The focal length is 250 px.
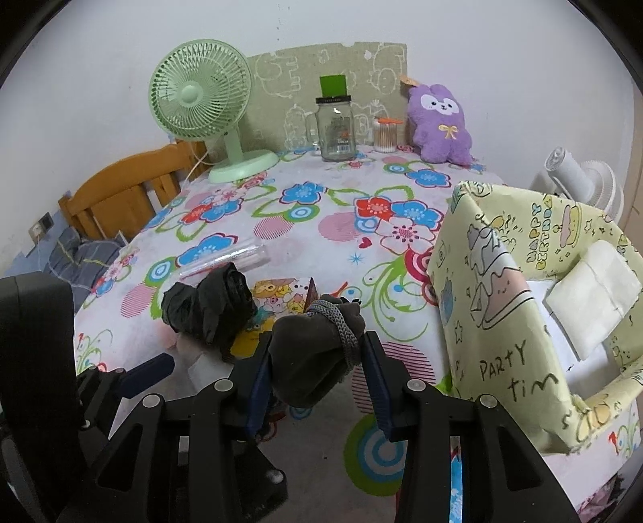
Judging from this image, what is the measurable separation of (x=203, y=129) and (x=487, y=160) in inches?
28.12

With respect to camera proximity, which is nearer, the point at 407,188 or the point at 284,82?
the point at 407,188

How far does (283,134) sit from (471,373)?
645 millimetres

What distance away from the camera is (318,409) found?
143mm

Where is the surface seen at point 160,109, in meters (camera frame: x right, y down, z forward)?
(-0.305, -0.319, 0.320)

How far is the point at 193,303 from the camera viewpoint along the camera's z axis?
6.55 inches

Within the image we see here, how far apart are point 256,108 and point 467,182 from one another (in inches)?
23.20

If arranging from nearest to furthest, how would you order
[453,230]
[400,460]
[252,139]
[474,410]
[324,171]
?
[474,410] < [400,460] < [453,230] < [324,171] < [252,139]

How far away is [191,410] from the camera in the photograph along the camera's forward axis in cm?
6.5

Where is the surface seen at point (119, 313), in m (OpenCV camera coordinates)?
(-0.243, 0.046, 0.227)

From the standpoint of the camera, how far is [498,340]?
0.080 metres

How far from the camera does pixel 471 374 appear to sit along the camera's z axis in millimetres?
103

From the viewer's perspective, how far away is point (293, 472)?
113 millimetres

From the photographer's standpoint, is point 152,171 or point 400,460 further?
point 152,171

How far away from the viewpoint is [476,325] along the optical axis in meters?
0.103

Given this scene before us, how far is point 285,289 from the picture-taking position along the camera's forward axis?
0.614 feet

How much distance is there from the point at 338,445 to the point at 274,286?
12.4 centimetres
